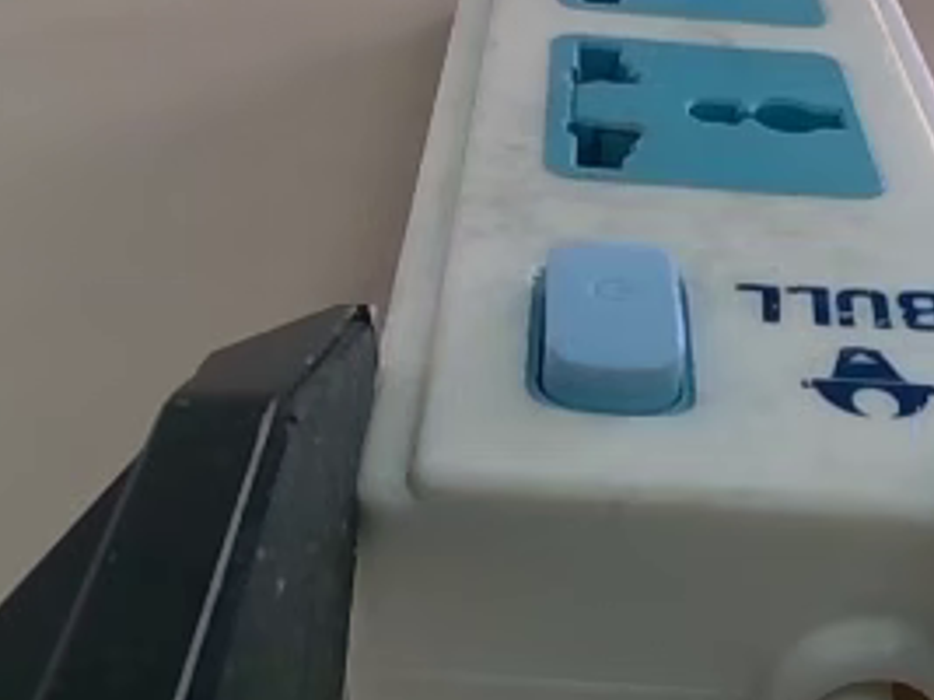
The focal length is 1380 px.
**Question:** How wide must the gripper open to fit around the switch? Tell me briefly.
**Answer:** 1.1 centimeters, roughly.

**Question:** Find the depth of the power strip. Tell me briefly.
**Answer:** I'd say 10.1 centimeters.

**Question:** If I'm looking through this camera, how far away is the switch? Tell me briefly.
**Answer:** The camera is 10.5 centimeters from the switch.

